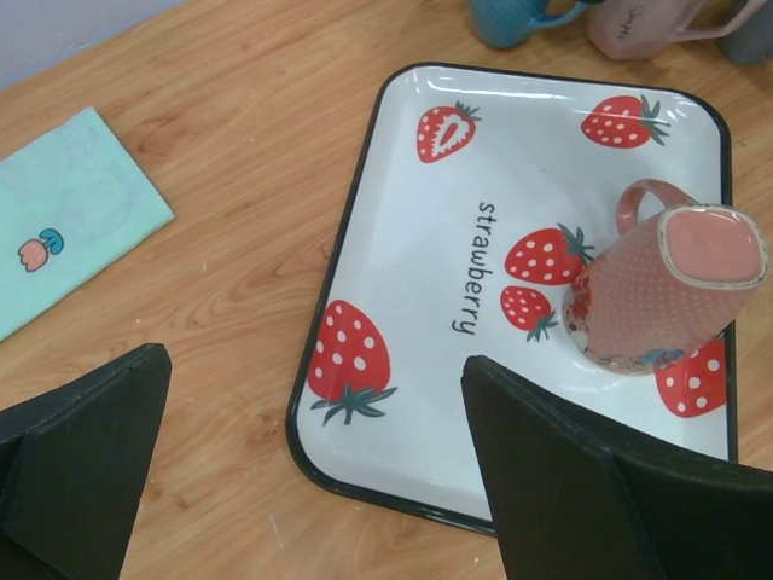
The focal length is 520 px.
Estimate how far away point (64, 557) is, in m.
0.09
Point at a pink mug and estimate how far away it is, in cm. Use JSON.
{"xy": [667, 291], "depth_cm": 26.5}
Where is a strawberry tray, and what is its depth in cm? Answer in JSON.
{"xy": [397, 181], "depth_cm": 41.7}
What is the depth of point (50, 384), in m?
0.39
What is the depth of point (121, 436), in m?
0.12
